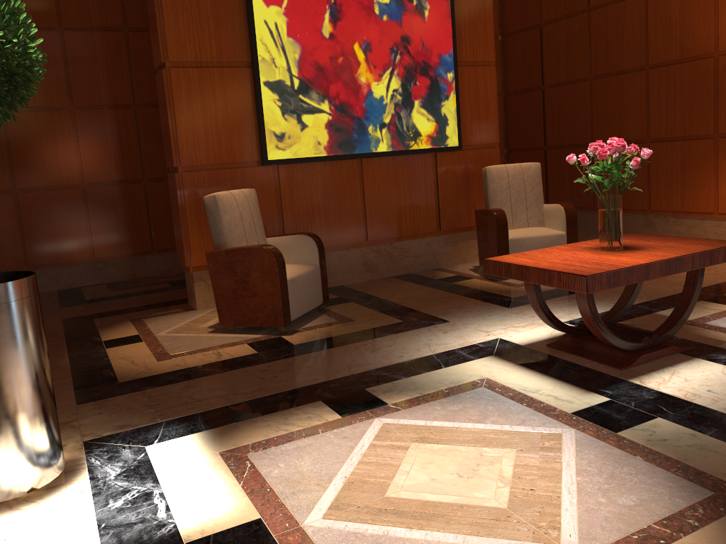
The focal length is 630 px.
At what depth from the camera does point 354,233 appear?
5666mm

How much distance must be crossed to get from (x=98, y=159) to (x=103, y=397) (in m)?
4.06

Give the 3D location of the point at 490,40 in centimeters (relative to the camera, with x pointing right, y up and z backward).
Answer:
(125, 203, -616)

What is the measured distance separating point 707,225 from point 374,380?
4.99 metres

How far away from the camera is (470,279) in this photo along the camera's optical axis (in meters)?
5.51

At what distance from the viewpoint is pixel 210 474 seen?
2.34m

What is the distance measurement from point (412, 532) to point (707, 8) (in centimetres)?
632

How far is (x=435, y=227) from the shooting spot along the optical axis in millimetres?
6066

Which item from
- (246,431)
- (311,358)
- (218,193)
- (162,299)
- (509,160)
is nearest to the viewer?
(246,431)

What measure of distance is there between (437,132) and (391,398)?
3499 millimetres

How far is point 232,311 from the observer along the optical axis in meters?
4.33

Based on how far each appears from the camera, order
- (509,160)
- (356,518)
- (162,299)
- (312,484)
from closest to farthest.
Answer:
(356,518), (312,484), (162,299), (509,160)

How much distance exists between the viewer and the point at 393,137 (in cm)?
569

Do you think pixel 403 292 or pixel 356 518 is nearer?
pixel 356 518

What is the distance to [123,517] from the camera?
6.88ft

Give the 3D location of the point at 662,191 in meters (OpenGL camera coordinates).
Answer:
(3.31, 0.61, -6.95)

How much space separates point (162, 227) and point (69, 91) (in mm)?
1690

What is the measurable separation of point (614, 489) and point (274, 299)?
2616mm

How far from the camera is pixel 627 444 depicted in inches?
91.6

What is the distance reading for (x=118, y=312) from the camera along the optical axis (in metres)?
5.28

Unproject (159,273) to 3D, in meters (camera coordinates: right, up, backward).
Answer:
(-2.29, -0.30, -7.09)

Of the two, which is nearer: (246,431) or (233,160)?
(246,431)

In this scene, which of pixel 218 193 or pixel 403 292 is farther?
pixel 403 292
